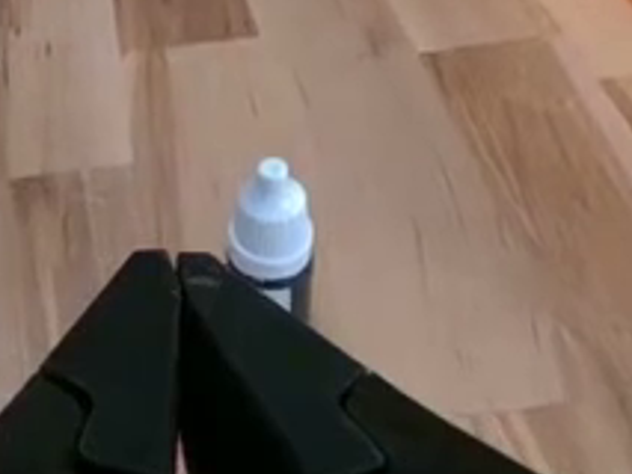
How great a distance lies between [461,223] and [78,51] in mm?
127

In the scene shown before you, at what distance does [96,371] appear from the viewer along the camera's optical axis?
0.244 feet

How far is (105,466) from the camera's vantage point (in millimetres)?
61

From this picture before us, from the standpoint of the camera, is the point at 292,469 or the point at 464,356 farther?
the point at 464,356

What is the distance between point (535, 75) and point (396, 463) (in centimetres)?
24.2

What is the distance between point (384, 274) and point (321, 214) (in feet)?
0.077

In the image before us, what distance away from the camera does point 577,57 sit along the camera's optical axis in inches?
11.78

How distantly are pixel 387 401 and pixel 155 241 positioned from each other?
176mm

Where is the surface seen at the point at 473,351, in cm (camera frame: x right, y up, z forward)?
(3.2, -2.4, 22.9)

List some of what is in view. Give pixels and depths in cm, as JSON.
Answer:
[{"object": "bottle", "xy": [271, 229], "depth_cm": 20.0}]

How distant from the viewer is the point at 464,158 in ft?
0.885

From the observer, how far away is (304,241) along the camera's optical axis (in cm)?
20.4

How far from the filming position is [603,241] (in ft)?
0.830

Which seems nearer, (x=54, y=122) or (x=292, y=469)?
(x=292, y=469)

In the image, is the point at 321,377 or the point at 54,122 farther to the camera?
the point at 54,122

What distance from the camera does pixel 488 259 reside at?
0.247 metres

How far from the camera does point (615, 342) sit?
0.765 feet

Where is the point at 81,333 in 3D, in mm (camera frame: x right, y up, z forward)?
(-20, -8, 82)
